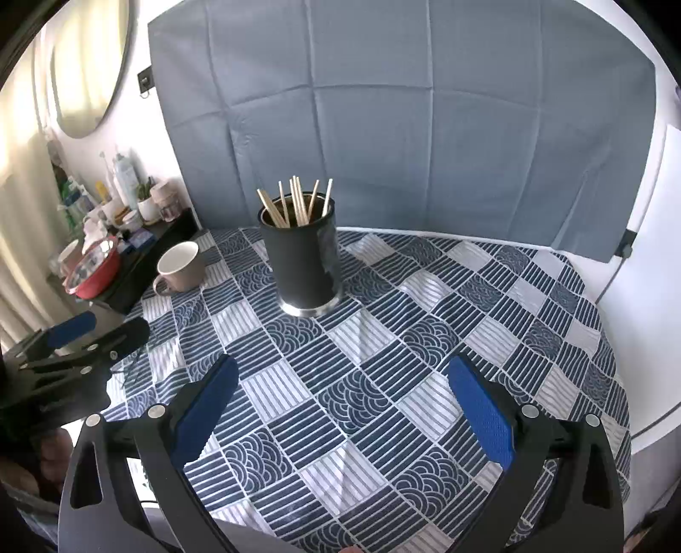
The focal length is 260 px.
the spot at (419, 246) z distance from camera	21.0 inches
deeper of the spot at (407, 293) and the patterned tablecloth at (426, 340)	the spot at (407, 293)
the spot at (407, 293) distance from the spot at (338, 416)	9.3 inches
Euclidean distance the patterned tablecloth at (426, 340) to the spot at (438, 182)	12.1 inches
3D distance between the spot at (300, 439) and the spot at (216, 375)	9.8 inches
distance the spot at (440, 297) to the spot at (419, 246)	5.8 inches
